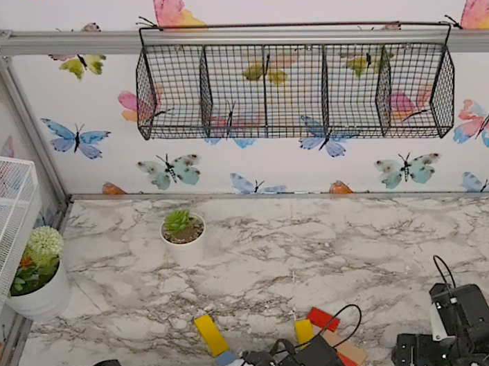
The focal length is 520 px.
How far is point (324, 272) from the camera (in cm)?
109.4
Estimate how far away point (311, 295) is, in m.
1.060
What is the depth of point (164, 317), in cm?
102.7
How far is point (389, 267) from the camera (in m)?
1.107
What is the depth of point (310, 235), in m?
1.166
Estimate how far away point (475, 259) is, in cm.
111.8
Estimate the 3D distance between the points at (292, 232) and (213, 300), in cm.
24.5
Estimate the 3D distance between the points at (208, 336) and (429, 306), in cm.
43.7
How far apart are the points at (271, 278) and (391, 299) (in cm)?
25.0
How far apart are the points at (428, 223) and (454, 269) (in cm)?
13.3
